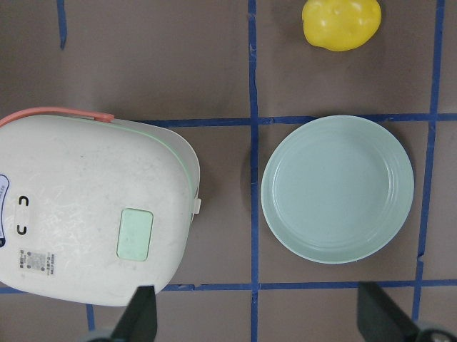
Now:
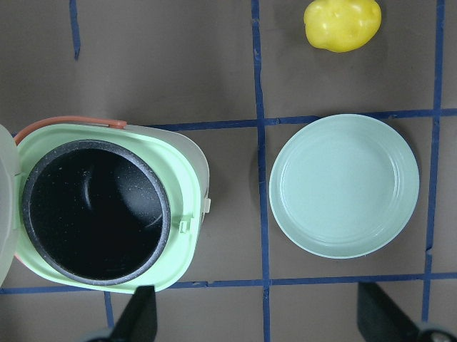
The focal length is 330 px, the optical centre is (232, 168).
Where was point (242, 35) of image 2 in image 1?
[238, 30]
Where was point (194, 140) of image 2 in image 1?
[185, 137]
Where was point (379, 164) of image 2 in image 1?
[374, 167]
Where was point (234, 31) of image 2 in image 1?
[230, 25]
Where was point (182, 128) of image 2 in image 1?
[172, 124]
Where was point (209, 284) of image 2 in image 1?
[196, 287]
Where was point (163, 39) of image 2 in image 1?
[155, 31]
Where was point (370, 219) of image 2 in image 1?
[363, 224]
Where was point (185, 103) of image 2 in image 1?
[176, 99]
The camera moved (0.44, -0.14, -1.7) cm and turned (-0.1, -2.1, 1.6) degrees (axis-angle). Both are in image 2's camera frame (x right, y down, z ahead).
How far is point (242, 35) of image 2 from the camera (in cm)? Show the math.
Match in image 1: (238, 30)
Lens distortion: small
With the camera's turn undone = (238, 30) rotated by (0.1, 2.1, -1.6) degrees = (246, 29)
Shift in y = 29 - 35 = -6 px, too small to triangulate
Depth ≈ 44.0 cm
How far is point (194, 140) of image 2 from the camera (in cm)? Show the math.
Match in image 1: (185, 137)
Lens distortion: small
With the camera's turn undone = (185, 137) rotated by (0.1, 2.1, -1.6) degrees = (196, 138)
Shift in x = 196 - 194 = 2 px, too small to triangulate
Depth ≈ 46.6 cm
